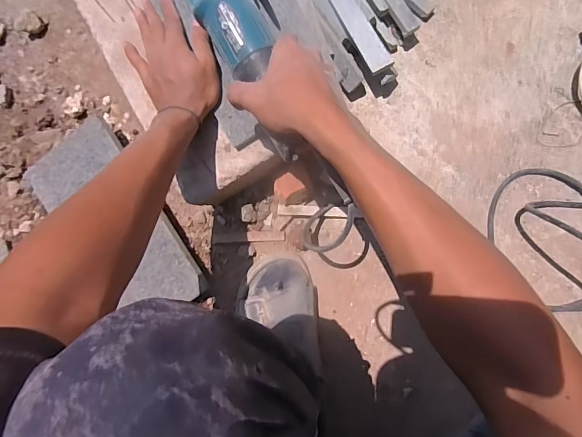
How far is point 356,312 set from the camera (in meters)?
0.552

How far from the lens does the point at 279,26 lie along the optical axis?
0.439m

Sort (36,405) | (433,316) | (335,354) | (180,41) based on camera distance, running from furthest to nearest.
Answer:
(335,354) → (180,41) → (433,316) → (36,405)

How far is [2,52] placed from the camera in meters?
0.660

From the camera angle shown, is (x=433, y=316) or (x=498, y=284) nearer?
(x=498, y=284)

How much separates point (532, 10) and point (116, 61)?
556mm

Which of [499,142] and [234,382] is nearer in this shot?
[234,382]

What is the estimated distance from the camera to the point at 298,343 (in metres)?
0.511

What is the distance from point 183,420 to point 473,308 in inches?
6.96

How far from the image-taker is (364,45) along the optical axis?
0.470 m

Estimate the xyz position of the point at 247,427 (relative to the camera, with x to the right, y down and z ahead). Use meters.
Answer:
(-0.016, 0.081, 0.162)

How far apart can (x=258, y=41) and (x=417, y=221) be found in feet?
0.762

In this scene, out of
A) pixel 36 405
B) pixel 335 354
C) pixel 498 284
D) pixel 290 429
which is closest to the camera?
pixel 36 405

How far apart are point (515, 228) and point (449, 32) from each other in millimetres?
281

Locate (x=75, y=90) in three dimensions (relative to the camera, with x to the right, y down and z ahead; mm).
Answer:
(-342, -206, 627)

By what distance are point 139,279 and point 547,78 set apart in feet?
2.051

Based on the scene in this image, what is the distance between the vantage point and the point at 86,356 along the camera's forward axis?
166 millimetres

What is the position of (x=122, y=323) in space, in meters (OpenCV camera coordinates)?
(-0.074, 0.046, 0.184)

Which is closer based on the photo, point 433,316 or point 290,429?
point 290,429

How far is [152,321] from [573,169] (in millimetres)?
528

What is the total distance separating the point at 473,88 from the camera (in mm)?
497

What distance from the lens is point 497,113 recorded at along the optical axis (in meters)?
0.491

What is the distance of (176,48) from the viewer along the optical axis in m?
0.430
